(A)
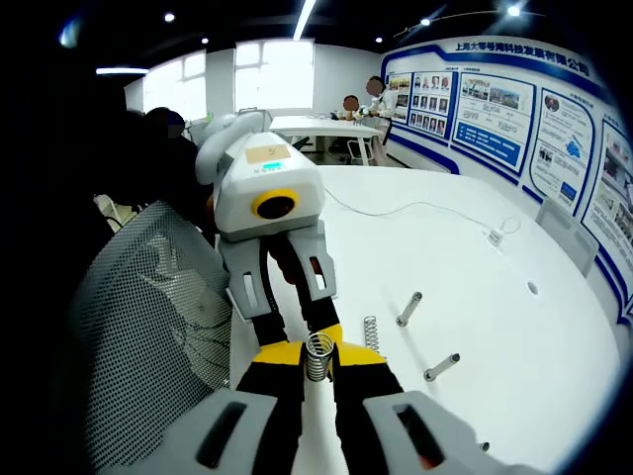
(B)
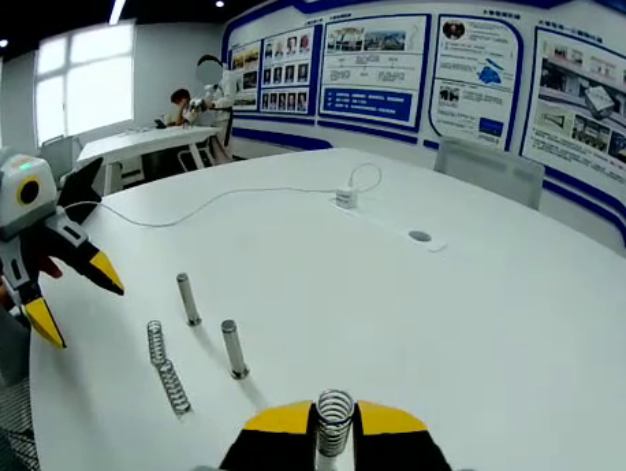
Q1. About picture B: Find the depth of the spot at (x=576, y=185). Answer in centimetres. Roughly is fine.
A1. The spot at (x=576, y=185) appears at a camera distance of 131 cm.

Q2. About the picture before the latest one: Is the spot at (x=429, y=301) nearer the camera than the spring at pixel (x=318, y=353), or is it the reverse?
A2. Of the spring at pixel (x=318, y=353) and the spot at (x=429, y=301), the one nearer the lens is the spring at pixel (x=318, y=353).

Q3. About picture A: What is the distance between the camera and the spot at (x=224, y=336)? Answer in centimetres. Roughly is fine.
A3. The camera sees the spot at (x=224, y=336) at a depth of 23 cm.

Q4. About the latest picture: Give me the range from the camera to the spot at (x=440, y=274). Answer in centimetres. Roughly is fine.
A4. The spot at (x=440, y=274) sits 38 cm from the camera.

